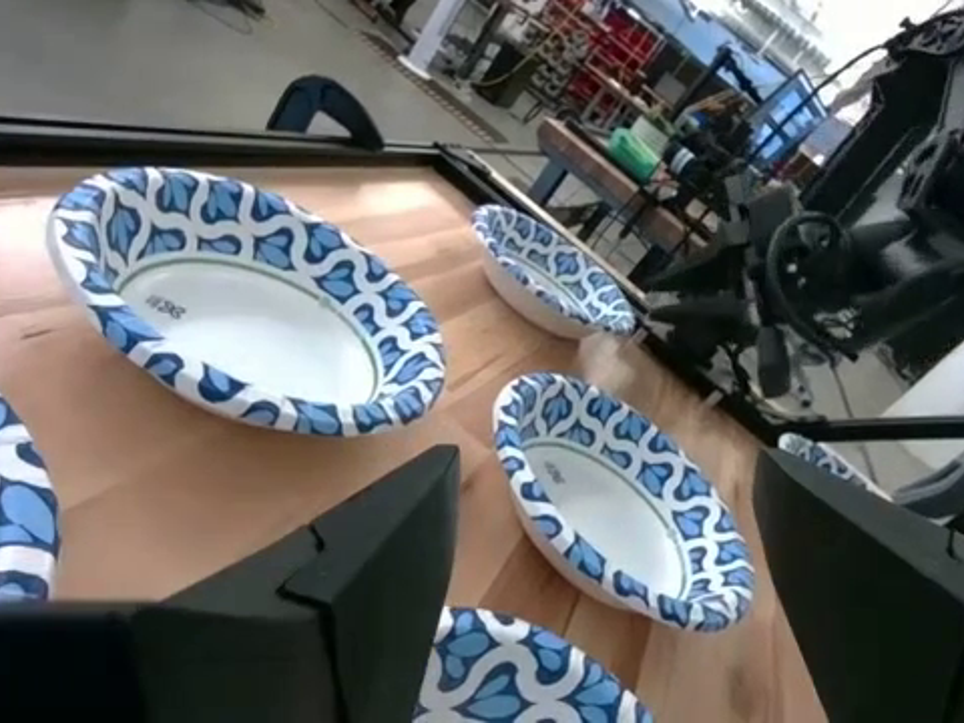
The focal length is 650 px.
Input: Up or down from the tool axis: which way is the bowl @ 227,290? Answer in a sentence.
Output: To aim directly at the bowl @ 227,290, the end effector must shift, in its own frame, down.
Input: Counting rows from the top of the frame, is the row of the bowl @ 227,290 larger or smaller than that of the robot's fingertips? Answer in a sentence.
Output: The row number is smaller for the bowl @ 227,290.
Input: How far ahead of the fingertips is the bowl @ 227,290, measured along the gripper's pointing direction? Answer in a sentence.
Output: Measured along the approach axis, the fingertips are short of the bowl @ 227,290 by 246 mm.
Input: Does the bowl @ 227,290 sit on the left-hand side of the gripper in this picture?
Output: yes
